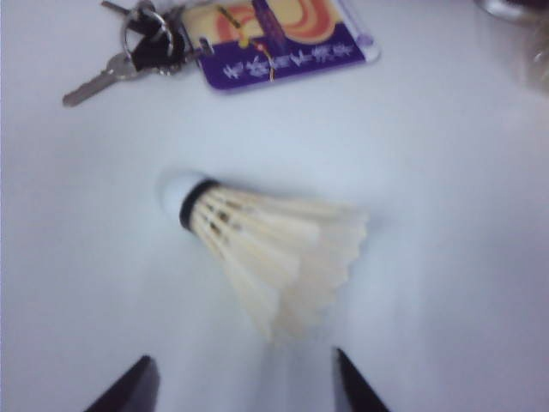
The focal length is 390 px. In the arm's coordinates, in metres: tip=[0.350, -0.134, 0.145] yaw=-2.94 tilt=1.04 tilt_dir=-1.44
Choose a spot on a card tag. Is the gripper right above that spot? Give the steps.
Card tag: pixel (258, 39)
Going straight down, the gripper lands at: (234, 390)
Offset right in the image ≈ -0.002 m
Offset up in the image ≈ 0.189 m
Image right, in the arm's axes = (cos(yaw), sin(yaw)) = (cos(-2.94), sin(-2.94)) = (-0.980, -0.200)
Image up, in the arm's axes = (-sin(yaw), cos(yaw)) = (0.200, -0.980)
Move = offset right × image right + offset up × image up = -0.002 × (-0.980, -0.200) + 0.189 × (0.200, -0.980) = (0.040, -0.185) m
Target = tip + move = (0.350, -0.134) + (0.040, -0.185) = (0.390, -0.319) m
Distance to move = √(0.040² + (-0.185)²) = 0.189 m
Lined up (within 0.02 m)? 0.189 ≥ 0.02, so no
